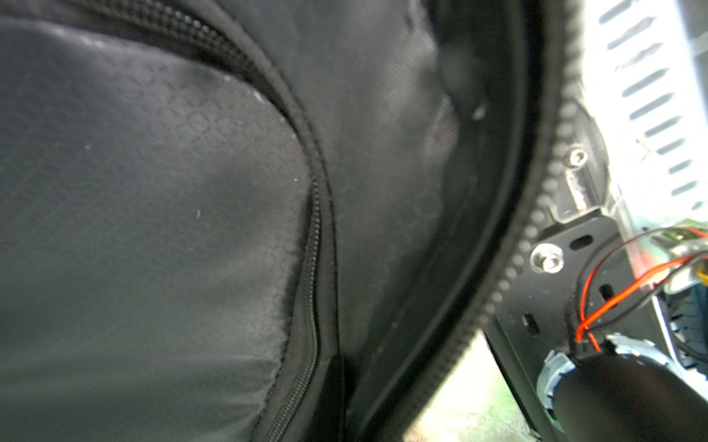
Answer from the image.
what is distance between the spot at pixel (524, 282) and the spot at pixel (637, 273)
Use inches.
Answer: approx 1.9 in
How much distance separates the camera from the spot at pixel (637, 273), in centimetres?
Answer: It's about 12.1 cm away.
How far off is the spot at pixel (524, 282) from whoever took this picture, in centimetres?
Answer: Looks like 13.6 cm.
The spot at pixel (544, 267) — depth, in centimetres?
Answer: It's about 13.0 cm away.
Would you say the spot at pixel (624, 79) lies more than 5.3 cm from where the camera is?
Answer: Yes
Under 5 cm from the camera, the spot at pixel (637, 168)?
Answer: No
